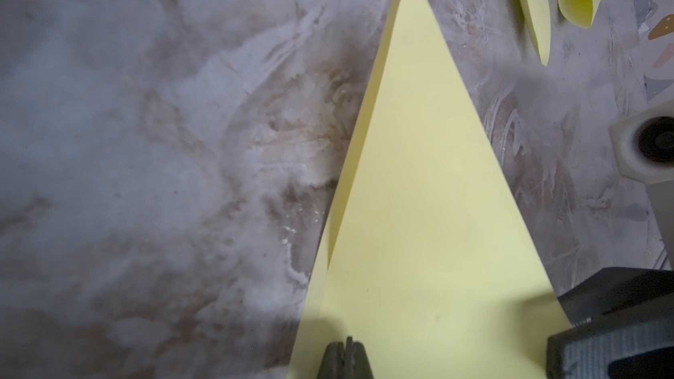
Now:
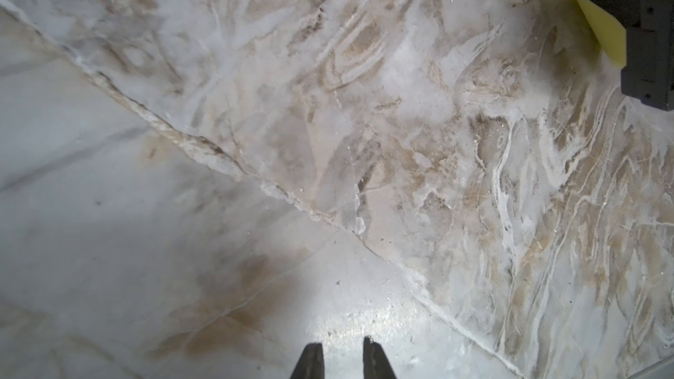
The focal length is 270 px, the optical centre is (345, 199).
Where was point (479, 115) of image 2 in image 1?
[292, 190]
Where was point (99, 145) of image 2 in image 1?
out of view
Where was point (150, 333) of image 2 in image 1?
out of view
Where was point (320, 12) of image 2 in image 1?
out of view
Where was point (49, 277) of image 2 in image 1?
out of view
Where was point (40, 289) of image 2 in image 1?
out of view
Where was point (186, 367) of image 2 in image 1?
out of view
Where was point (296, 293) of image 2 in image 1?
out of view
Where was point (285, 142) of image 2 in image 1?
out of view
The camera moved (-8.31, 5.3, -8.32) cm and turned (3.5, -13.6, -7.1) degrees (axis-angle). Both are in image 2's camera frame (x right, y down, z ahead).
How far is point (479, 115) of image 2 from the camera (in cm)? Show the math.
In image 1: (292, 190)
Lens distortion: small
With the camera's turn undone = (292, 190) rotated by (-3.5, 13.6, 7.1) degrees = (357, 204)
Disparity in x = 357 - 479 = -122 px
Pixels from centre = 357 - 345 = 12 px
Depth = (focal length · move right - pixels from centre · move ahead) / disparity = (270 · (-8.31) - 12 · (-8.32)) / (-122) = (-2243.7 - (-99.84)) / (-122) = -2143.86 / (-122) = 17.6 cm
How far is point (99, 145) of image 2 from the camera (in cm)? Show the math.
In image 1: out of view, so can't triangulate
Depth by eye ≈ 10.9 cm
